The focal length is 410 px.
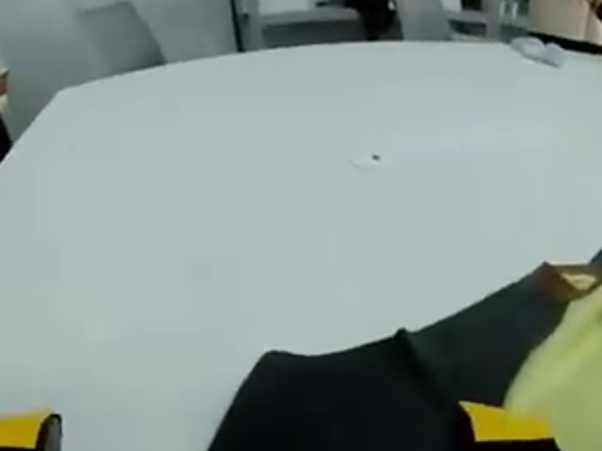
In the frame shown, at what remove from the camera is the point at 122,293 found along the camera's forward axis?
274 mm

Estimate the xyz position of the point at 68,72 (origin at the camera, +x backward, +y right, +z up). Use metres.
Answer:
(-1.861, -1.239, 0.853)

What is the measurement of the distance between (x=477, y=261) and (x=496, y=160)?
18.7 centimetres

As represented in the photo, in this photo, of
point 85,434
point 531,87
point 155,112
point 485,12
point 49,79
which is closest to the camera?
point 85,434

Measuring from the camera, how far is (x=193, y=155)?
45.2cm

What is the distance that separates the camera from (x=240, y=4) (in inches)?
86.83

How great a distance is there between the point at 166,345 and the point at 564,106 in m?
0.729

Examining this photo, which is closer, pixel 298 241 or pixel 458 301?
pixel 458 301

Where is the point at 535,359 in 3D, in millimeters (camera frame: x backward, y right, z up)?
(-209, 144, -78)

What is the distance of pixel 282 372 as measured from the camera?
0.710 feet

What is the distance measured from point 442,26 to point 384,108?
1.546 m

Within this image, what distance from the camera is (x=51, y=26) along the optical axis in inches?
66.96

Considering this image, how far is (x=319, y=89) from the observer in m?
0.629

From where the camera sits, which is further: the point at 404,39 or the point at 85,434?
the point at 404,39

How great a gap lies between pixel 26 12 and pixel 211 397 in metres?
2.320

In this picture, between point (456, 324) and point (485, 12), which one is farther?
point (485, 12)

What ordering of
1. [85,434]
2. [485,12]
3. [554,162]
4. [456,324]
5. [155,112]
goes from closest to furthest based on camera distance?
1. [85,434]
2. [456,324]
3. [554,162]
4. [155,112]
5. [485,12]

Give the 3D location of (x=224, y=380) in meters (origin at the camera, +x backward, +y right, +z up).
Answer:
(-0.219, -0.042, -0.089)

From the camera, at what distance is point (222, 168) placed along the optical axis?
42.0cm

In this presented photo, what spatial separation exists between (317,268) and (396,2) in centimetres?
164.1

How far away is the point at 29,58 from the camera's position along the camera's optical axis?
5.652 ft

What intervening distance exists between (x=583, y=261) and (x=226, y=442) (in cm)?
31.0

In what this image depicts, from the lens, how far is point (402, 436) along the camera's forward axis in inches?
7.17
